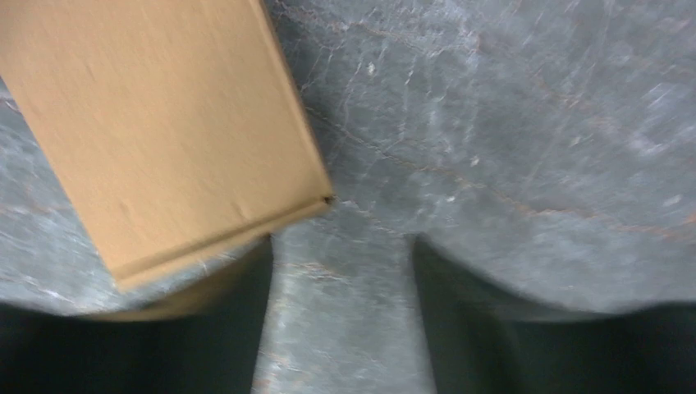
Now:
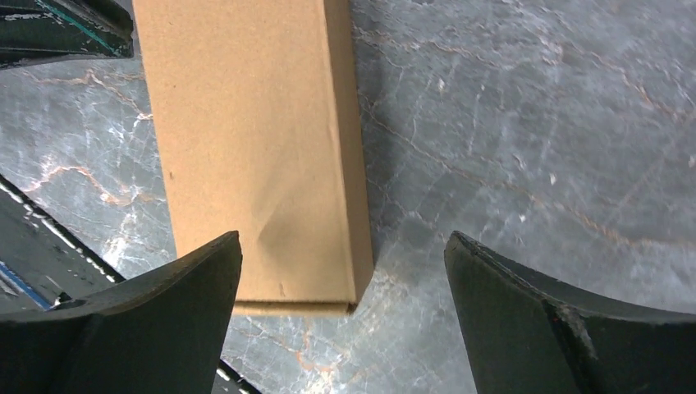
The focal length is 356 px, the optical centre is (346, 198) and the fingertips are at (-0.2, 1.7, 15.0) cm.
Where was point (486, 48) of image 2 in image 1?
[413, 34]
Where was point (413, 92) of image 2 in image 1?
[343, 75]
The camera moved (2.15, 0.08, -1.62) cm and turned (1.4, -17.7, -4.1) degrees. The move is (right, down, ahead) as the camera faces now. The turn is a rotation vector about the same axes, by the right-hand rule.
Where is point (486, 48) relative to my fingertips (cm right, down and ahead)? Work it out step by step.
Same point in image 1: (413, 34)
Lens distortion: small
Corrected for the turn = (413, 34) rotated by (-1.4, 17.7, 4.1) degrees = (550, 35)
Shift in x = 550 - 486 = 64 px
Pixels from centre = 550 - 346 = 204 px
Depth = (focal length * move right - pixels from centre * move ahead) / shift = (356 * 2.15 - 204 * (-1.62)) / 64 = (765.4 - (-330.48)) / 64 = 1095.88 / 64 = 17.1 cm
Right of the camera = (x - centre x) * depth / focal length = (486 - 346) * 17.1 / 356 = 6.7 cm
Down from the camera = (y - centre y) * depth / focal length = (48 - 198) * 17.1 / 356 = -7.2 cm
From the fingertips = (right, down, depth) - fingertips = (6.7, -7.2, 17.1) - (-0.2, 1.7, 15.0) = (6.9, -8.9, 2.1) cm
Would the fingertips close on that exact spot? no
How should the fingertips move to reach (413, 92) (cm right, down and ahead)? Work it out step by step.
Same point in image 1: (343, 75)
Lens distortion: small
Corrected for the turn = (343, 75) rotated by (-1.4, 17.7, 4.1) degrees = (465, 83)
Shift in x = 465 - 413 = 52 px
Pixels from centre = 465 - 346 = 119 px
Depth = (focal length * move right - pixels from centre * move ahead) / shift = (356 * 2.15 - 119 * (-1.62)) / 52 = (765.4 - (-192.78)) / 52 = 958.18 / 52 = 18.4 cm
Right of the camera = (x - centre x) * depth / focal length = (413 - 346) * 18.4 / 356 = 3.5 cm
Down from the camera = (y - centre y) * depth / focal length = (92 - 198) * 18.4 / 356 = -5.5 cm
From the fingertips = (right, down, depth) - fingertips = (3.5, -5.5, 18.4) - (-0.2, 1.7, 15.0) = (3.7, -7.2, 3.4) cm
Would the fingertips close on that exact spot? no
